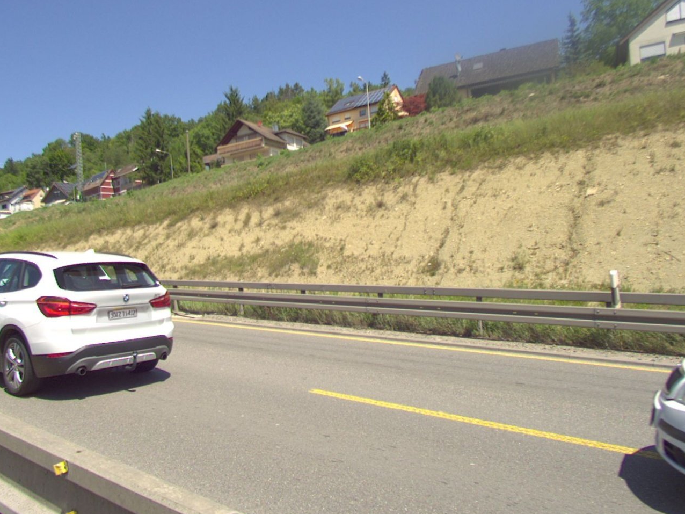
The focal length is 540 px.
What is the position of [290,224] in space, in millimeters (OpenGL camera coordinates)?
(-2089, 1257, -21248)

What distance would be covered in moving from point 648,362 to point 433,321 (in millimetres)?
3564

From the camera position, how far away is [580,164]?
1753 cm

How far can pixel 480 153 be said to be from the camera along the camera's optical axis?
20598mm

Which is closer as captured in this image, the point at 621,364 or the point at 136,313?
the point at 136,313

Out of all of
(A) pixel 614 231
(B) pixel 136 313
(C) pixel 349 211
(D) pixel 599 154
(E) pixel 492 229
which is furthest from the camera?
(C) pixel 349 211

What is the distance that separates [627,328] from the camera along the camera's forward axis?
27.6ft

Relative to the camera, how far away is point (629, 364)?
7.83 meters

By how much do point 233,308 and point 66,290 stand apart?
173cm

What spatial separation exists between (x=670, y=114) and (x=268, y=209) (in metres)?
14.6

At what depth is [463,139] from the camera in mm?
21710

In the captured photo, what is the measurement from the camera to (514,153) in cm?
1973

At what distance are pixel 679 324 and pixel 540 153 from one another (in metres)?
11.9

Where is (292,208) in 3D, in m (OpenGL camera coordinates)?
(-2.15, 1.99, -22.63)

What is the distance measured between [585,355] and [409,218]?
10.7 meters

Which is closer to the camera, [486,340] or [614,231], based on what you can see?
[486,340]

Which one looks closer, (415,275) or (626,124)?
(415,275)

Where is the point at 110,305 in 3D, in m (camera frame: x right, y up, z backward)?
(-2.08, -0.42, -4.58)

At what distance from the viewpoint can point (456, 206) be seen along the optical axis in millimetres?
18062

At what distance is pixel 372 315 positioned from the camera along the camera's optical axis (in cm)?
1108

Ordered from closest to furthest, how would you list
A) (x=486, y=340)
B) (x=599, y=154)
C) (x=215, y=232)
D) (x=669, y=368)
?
(x=669, y=368) → (x=486, y=340) → (x=599, y=154) → (x=215, y=232)

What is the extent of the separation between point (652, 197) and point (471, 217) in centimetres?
454

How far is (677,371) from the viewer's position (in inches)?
289
